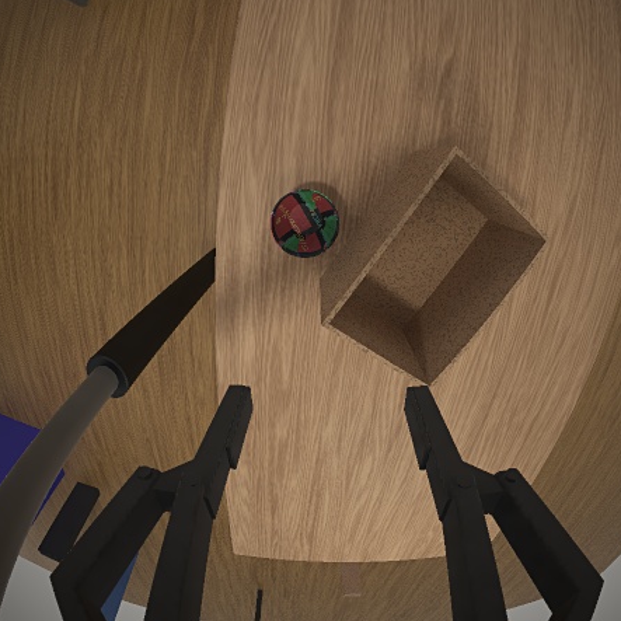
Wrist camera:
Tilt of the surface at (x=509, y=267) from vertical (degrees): 0
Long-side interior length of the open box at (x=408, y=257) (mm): 210
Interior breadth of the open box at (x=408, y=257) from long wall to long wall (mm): 142
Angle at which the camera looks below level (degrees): 67
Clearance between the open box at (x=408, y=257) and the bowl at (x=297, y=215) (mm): 21
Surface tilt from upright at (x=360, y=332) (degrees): 0
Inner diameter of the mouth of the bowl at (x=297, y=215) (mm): 84
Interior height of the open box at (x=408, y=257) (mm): 149
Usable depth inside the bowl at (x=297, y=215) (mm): 43
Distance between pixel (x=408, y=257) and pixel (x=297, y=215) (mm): 165
